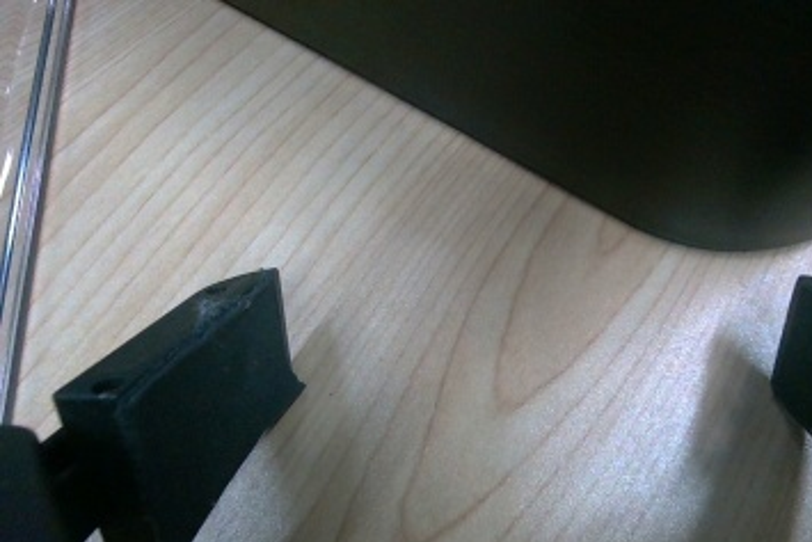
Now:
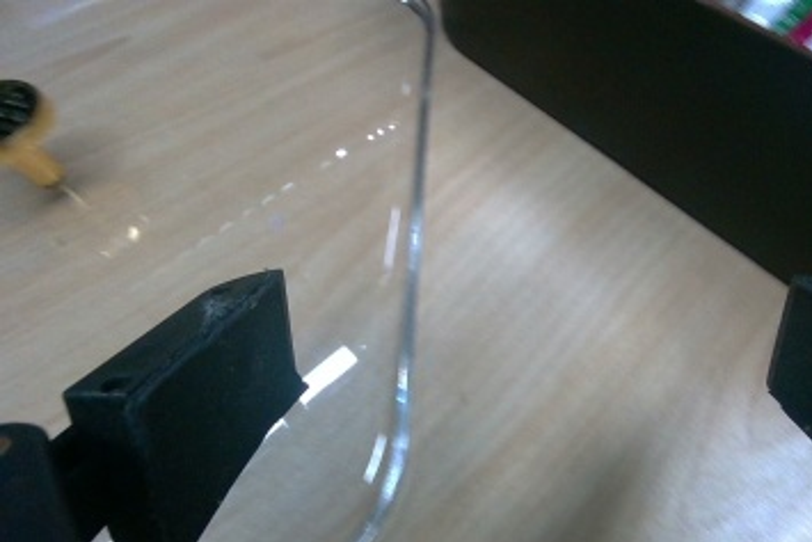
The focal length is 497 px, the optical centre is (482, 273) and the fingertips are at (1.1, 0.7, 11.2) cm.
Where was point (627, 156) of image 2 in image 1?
[344, 53]
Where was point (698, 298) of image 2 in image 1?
[432, 217]
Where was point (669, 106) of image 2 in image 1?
out of view
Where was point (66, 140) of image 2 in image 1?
out of view
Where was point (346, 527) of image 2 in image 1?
out of view
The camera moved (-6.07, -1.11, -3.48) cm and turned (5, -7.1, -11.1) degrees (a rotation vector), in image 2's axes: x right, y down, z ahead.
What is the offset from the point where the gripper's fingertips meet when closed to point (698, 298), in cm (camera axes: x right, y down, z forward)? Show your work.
Match in image 1: (432, 217)
Lens distortion: small
With the camera's turn undone = (432, 217) rotated by (-5, 7.1, 11.1) degrees = (501, 258)
Parallax in x = 501 − 698 = -197 px
Pixels from centre = 501 − 482 = 19 px
Depth = (focal length × move right − pixels from centre × move ahead) ÷ parallax = (497 × (-6.07) − 19 × (-3.48)) ÷ (-197) = (-3016.79 − (-66.12)) ÷ (-197) = -2950.67 ÷ (-197) = 15.0 cm
Right of the camera = (x − centre x) × depth ÷ focal length = (698 − 482) × 15.0 ÷ 497 = 6.5 cm
Down from the camera = (y − centre y) × depth ÷ focal length = (298 − 273) × 15.0 ÷ 497 = 0.8 cm
Offset = (right, down, depth) − fingertips = (6.5, 0.8, 15.0) − (1.1, 0.7, 11.2) = (5.4, 0.1, 3.8) cm
Would the fingertips close on that exact spot? no
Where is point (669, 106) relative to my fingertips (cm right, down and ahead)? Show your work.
Match in image 1: out of view, so can't triangulate
Depth by eye ≈ 14.1 cm
Right of the camera = (x − centre x) × depth ÷ focal length = (669 − 482) × 14.1 ÷ 497 = 5.3 cm
Down from the camera = (y − centre y) × depth ÷ focal length = (106 − 273) × 14.1 ÷ 497 = -4.7 cm
Offset = (right, down, depth) − fingertips = (5.3, -4.7, 14.1) − (1.1, 0.7, 11.2) = (4.2, -5.4, 2.9) cm
Would the fingertips close on that exact spot? no
